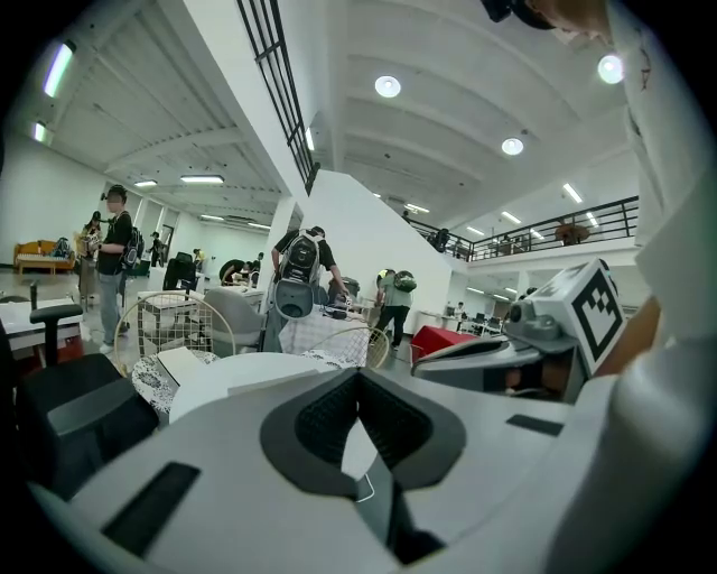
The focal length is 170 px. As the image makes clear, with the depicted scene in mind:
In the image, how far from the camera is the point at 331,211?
3765 millimetres

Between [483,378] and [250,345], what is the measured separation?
4.271ft

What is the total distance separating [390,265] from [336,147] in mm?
4315

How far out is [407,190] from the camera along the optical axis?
6.92 meters

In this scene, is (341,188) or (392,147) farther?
(392,147)

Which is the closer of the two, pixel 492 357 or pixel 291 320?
pixel 492 357

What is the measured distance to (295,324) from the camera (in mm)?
1299

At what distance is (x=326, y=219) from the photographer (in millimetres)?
3747

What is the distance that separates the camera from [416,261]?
3.97 m

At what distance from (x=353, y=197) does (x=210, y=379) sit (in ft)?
13.95

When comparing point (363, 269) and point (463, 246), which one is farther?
point (463, 246)

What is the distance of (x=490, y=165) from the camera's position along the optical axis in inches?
163.48

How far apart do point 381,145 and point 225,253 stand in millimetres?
6609

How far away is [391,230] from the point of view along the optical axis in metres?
3.91

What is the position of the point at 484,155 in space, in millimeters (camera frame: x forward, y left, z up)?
(3898, -4149, 4270)

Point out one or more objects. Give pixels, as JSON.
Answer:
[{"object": "box", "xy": [275, 380]}]

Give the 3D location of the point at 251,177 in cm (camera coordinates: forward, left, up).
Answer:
(272.7, 209.8, 217.6)

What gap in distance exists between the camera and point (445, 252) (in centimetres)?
604.1
